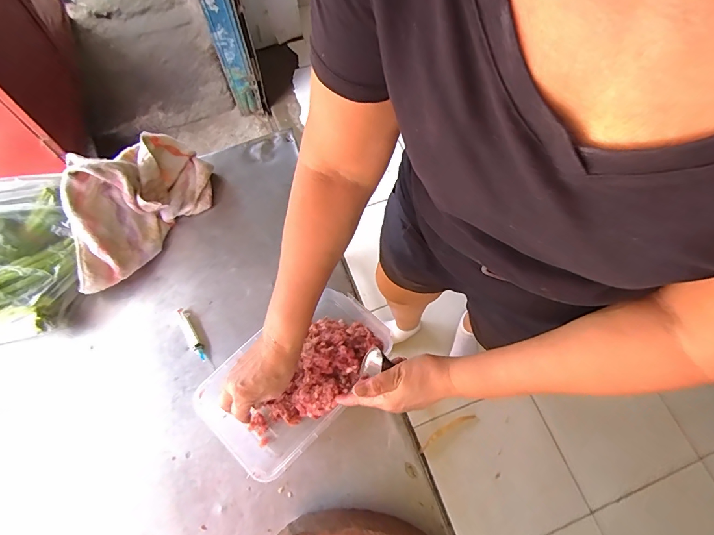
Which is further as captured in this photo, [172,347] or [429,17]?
[172,347]

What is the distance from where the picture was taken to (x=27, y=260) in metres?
0.553

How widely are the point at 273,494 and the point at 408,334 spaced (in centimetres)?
74.5

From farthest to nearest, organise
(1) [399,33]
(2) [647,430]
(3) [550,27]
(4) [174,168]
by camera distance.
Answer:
(2) [647,430] > (4) [174,168] > (1) [399,33] > (3) [550,27]

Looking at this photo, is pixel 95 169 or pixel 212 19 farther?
pixel 212 19

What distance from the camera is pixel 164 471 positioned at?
52.7 cm

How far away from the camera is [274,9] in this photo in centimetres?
159.9

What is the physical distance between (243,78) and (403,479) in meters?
1.432

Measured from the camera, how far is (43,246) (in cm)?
56.5

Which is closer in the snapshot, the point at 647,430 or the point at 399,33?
the point at 399,33

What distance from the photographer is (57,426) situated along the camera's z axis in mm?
538

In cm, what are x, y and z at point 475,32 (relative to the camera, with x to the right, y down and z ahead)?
(5.9, -11.6, 18.3)

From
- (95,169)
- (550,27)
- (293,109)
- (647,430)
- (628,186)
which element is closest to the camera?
(550,27)

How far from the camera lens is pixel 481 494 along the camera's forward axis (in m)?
1.051

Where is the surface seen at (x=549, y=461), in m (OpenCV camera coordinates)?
(0.574, 0.581, 1.100)

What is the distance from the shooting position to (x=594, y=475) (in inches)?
42.80

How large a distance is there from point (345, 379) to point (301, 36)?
178.5 centimetres

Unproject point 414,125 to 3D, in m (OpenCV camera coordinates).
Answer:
(0.038, -0.094, 0.245)

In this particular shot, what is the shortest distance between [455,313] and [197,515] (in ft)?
2.949

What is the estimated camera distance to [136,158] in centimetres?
61.3

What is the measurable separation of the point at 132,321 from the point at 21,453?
0.232 m

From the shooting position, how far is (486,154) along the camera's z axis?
22.9 centimetres

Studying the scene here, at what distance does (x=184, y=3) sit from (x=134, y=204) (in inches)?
66.65
